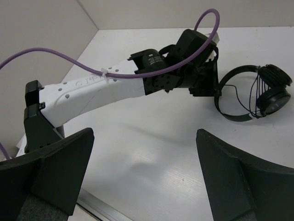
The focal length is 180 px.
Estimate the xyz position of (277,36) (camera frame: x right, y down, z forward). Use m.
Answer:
(0.399, -0.228, 0.561)

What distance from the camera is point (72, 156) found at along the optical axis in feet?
0.360

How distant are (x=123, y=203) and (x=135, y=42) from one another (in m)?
0.637

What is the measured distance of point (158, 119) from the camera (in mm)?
561

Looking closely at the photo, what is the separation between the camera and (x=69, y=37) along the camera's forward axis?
86.0 centimetres

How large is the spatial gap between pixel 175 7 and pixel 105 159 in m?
0.595

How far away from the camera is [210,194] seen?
113 mm

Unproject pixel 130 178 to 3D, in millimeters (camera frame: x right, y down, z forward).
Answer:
(-55, 192, 498)

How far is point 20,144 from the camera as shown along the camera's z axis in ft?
2.430

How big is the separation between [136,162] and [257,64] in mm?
460

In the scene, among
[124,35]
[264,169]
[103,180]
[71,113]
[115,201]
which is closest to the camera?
[264,169]

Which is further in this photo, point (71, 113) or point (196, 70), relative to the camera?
point (196, 70)

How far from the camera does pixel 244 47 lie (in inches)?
23.03

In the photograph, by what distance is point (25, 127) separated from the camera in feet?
0.927

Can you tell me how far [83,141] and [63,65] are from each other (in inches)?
33.55

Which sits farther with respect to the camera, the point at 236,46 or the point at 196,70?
the point at 236,46

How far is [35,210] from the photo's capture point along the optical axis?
0.251 ft
